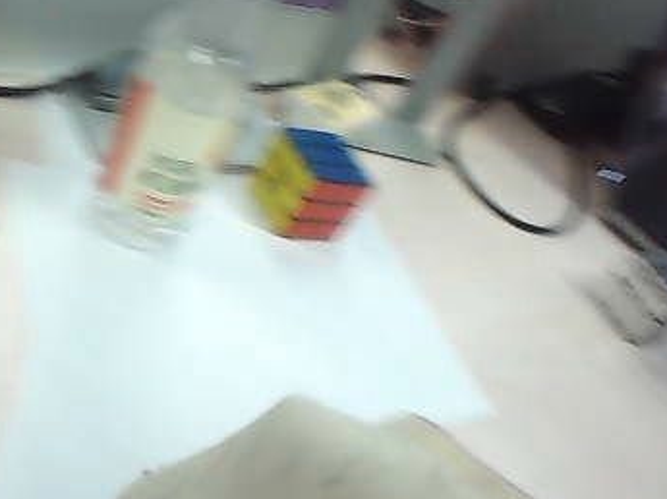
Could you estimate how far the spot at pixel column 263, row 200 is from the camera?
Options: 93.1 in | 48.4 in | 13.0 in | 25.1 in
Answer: 25.1 in
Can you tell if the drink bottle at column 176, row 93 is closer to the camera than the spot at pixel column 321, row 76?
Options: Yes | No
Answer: Yes
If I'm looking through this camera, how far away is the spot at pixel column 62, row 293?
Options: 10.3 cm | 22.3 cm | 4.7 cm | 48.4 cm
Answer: 48.4 cm
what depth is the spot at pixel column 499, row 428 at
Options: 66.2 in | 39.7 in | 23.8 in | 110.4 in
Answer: 23.8 in
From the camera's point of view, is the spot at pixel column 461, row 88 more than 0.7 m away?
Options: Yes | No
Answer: Yes
